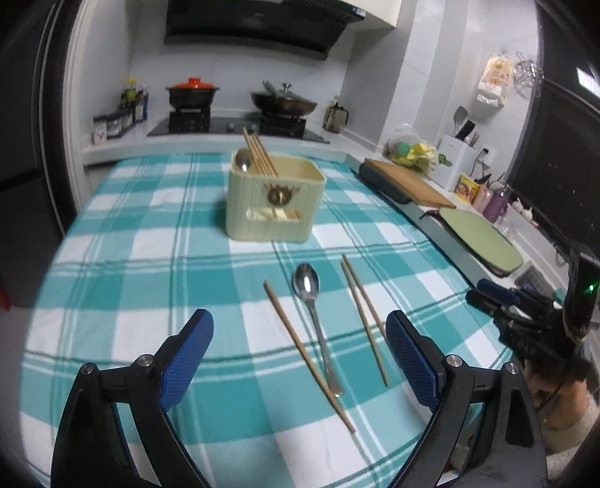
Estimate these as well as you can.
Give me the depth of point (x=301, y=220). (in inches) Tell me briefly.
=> The camera sees point (x=301, y=220) at a depth of 16.0 in.
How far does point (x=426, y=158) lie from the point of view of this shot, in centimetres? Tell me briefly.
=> Along the camera's viewing axis, point (x=426, y=158) is 85.6 cm out.
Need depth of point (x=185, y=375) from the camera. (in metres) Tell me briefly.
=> The depth of point (x=185, y=375) is 0.075 m.
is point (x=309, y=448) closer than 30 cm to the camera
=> Yes
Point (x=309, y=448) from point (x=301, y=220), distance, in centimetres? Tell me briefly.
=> Point (x=309, y=448) and point (x=301, y=220) sit about 34.4 cm from each other.
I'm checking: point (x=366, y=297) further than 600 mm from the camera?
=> No
